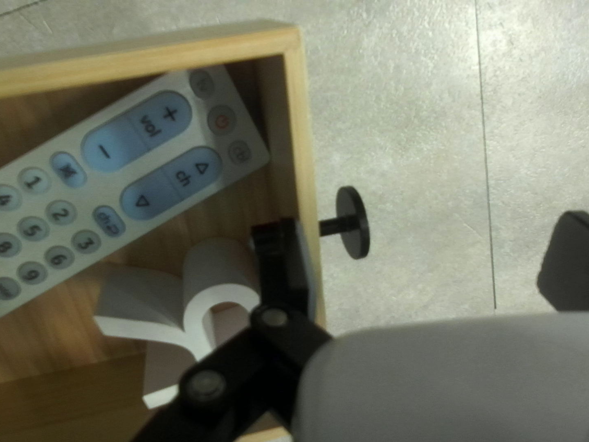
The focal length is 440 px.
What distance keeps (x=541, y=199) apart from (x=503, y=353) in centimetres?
28.8

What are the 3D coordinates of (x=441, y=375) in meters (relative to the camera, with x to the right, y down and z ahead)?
(0.024, 0.025, 0.073)

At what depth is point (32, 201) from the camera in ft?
0.517

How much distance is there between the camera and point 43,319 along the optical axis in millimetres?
198

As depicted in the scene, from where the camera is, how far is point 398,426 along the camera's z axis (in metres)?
0.067

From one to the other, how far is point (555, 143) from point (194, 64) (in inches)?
10.99

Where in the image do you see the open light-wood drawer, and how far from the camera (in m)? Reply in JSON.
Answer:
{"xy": [299, 123], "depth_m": 0.127}

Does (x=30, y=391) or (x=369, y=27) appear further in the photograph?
(x=369, y=27)

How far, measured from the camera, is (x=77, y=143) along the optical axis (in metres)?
0.153

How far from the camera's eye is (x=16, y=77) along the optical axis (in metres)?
0.100

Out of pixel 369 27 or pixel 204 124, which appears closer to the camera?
pixel 204 124

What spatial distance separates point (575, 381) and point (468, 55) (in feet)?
0.789

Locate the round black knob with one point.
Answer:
(354, 222)

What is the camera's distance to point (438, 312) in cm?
35.9

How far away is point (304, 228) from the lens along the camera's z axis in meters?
0.141

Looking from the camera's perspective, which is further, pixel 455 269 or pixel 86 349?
pixel 455 269

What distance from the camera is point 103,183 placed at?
0.528 feet

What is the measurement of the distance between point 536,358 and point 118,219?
0.145 meters

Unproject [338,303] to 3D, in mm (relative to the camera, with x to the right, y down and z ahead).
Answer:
(33, 63, 339)
